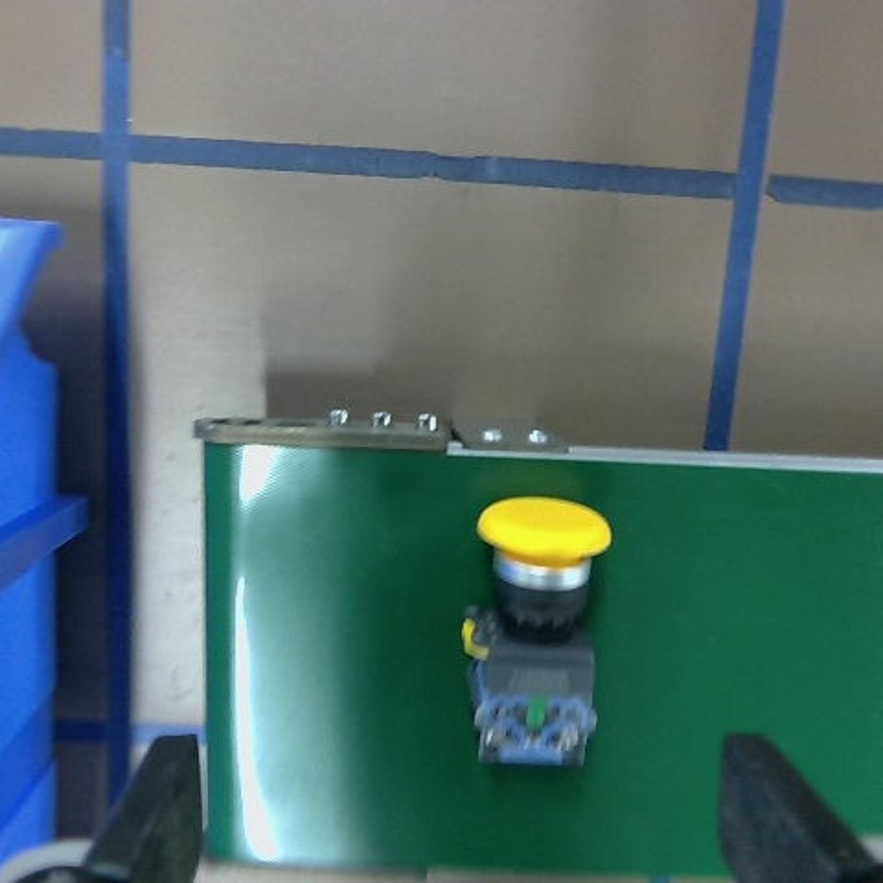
Please tell me the depth of the yellow button at column 547, row 532 as seen from the camera. Answer in cm. Roughly is fine. Answer in a sentence. -> Relative to the camera, the yellow button at column 547, row 532 sits at a depth of 27 cm.
Next: overall length of the yellow button at column 547, row 532. Answer in cm. Roughly is fine. Answer in a sentence. -> The span of the yellow button at column 547, row 532 along its longest direction is 4 cm.
To pick up the yellow button at column 547, row 532, how wide is it across? Answer in cm. Roughly is fine. Answer in a sentence. -> To fit around the yellow button at column 547, row 532, the fingers should spread 2 cm.
